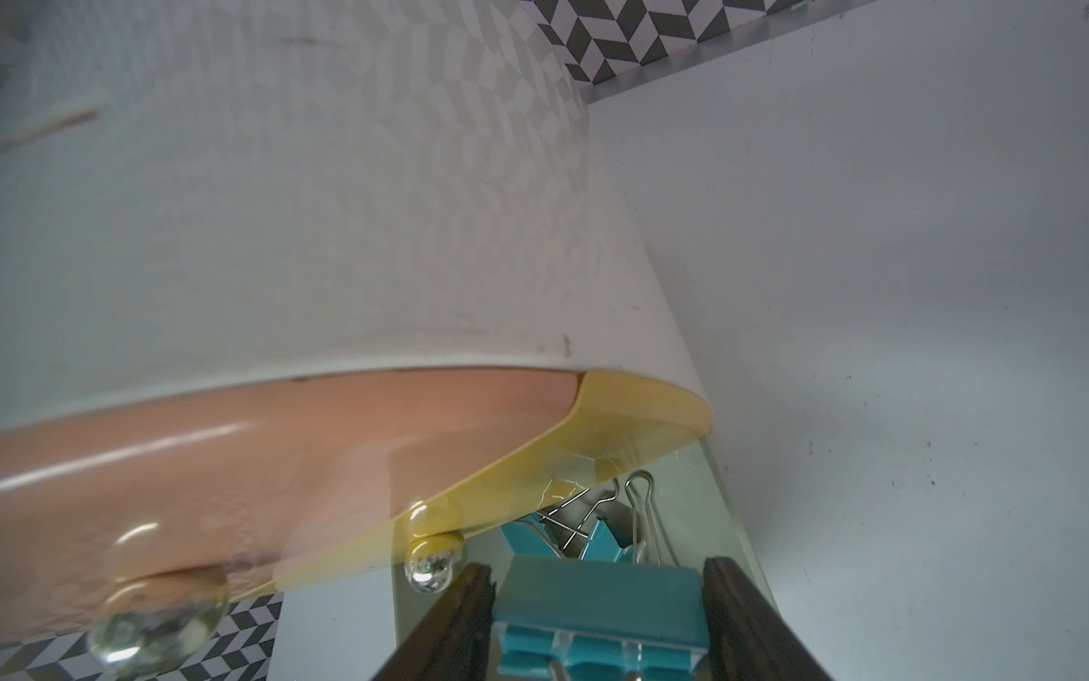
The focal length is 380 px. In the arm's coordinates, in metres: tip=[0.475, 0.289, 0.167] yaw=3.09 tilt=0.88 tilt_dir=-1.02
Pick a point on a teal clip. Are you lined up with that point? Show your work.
Teal clip: at (595, 612)
Spot straight below the gripper: (583, 573)
Error right in the picture ~ 0.010 m
Error up in the picture ~ -0.003 m
Picture right, in the arm's axes = (cos(yaw), sin(yaw)) = (cos(3.09), sin(3.09)) = (-0.999, 0.052)
Picture up, in the arm's axes = (-sin(yaw), cos(yaw)) = (-0.052, -0.999)
Move = error right * picture right + error up * picture up = 0.010 * (-0.999, 0.052) + (-0.003) * (-0.052, -0.999) = (-0.010, 0.004) m
Goal = tip + move = (0.475, 0.289) + (-0.010, 0.004) = (0.465, 0.293) m
Distance to move = sqrt((-0.010)**2 + 0.004**2) = 0.011 m
Lined up (within 0.02 m)? 0.011 < 0.02, so yes
